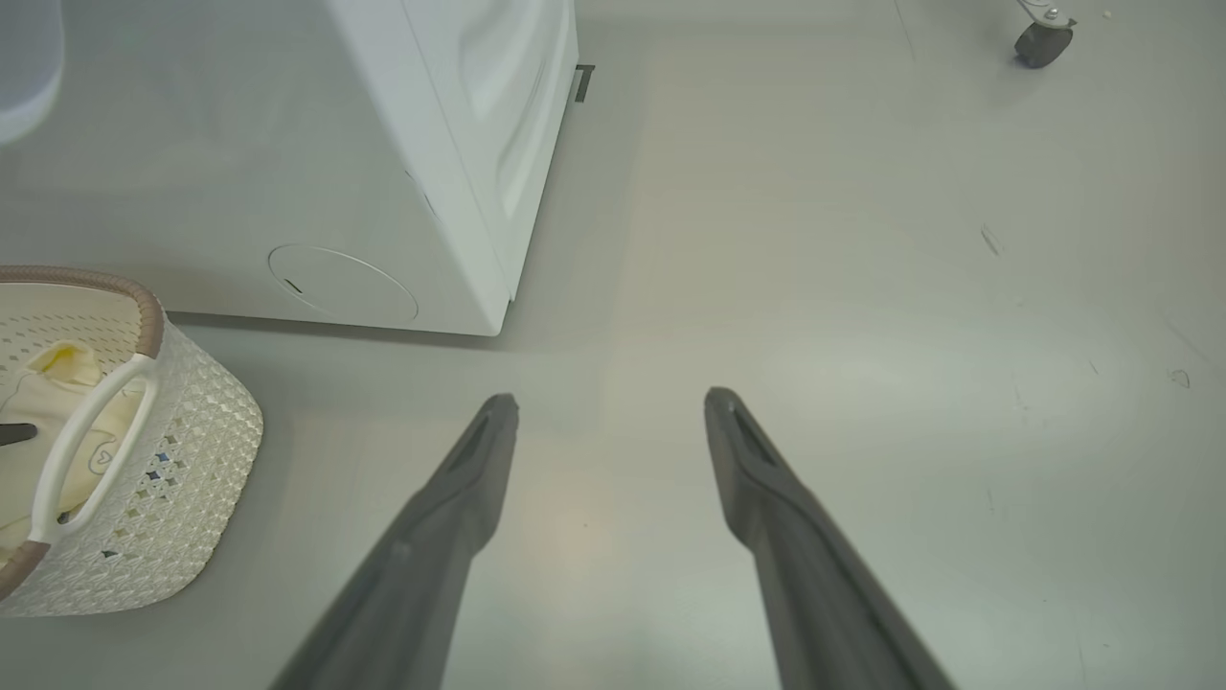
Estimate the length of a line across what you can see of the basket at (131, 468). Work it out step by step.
True size ≈ 21.6 cm
Edge pixels: (131, 281), (131, 608)
Size in the image = 608 − 281 = 327 px
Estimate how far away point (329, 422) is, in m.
0.408
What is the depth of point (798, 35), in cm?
65.1
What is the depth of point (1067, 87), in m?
0.577
